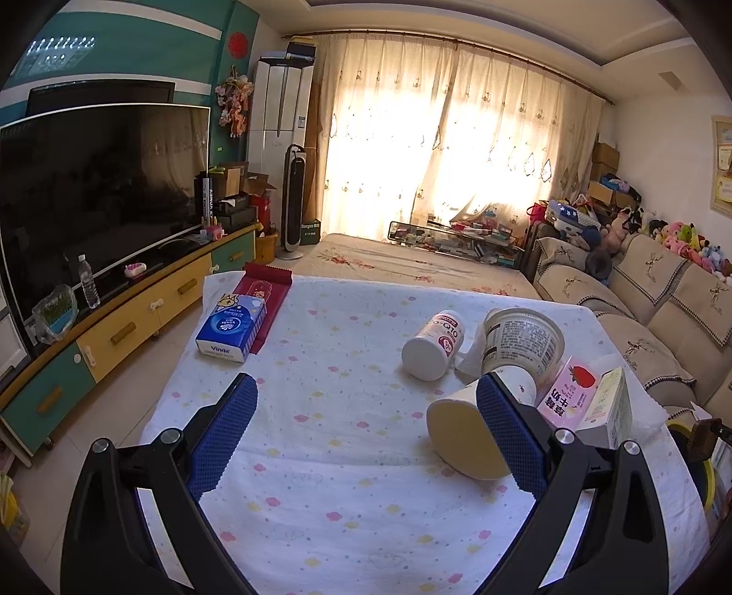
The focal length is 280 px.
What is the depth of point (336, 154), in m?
2.539
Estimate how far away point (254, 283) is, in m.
0.344
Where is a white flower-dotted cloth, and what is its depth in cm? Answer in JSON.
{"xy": [334, 496], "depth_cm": 15.7}
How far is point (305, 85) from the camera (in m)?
1.917
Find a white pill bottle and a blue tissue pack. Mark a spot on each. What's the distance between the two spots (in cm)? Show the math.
White pill bottle: at (428, 354), depth ≈ 25.4 cm
Blue tissue pack: at (227, 335), depth ≈ 24.9 cm
Offset across the image ≈ 19.2 cm
Depth offset = 25.4 − 24.9 = 0.5 cm
Distance = √(offset across the image² + depth offset²) = √(19.2² + 0.5²) = 19.2 cm
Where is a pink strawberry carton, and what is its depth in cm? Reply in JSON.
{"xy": [565, 405], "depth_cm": 19.4}
